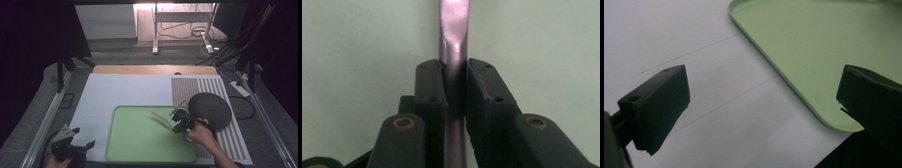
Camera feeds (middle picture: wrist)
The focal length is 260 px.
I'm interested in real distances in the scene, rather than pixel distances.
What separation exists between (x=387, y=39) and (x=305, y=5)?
46 mm

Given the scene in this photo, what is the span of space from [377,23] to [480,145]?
0.078 meters

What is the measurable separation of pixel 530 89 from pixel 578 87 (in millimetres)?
21

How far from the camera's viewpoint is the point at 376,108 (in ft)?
0.415

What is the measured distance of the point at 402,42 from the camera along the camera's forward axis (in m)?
0.124

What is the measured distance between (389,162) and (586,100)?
0.327ft

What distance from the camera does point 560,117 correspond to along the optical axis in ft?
0.408

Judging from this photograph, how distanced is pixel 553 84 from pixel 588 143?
0.030 metres

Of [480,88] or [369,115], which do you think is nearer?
[480,88]

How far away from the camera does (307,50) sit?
0.125 meters

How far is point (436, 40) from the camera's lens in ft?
0.405

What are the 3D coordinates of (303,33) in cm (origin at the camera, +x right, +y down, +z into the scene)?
(-7.4, -2.5, 12.5)

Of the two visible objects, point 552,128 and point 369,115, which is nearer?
point 552,128

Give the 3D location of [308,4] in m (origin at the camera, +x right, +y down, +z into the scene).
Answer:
(-0.071, -0.040, 0.124)

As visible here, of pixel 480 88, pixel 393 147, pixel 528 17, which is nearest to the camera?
pixel 393 147

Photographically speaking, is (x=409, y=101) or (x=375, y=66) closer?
(x=409, y=101)

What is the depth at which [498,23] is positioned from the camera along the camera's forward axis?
0.122m

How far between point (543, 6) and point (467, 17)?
4.5 centimetres

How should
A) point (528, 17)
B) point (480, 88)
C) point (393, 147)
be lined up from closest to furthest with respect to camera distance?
point (393, 147) < point (480, 88) < point (528, 17)

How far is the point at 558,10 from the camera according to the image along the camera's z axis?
0.396 ft

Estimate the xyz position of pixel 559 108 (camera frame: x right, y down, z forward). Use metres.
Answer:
(0.049, 0.011, 0.124)

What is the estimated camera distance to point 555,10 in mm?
121

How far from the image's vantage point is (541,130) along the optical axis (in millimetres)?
69
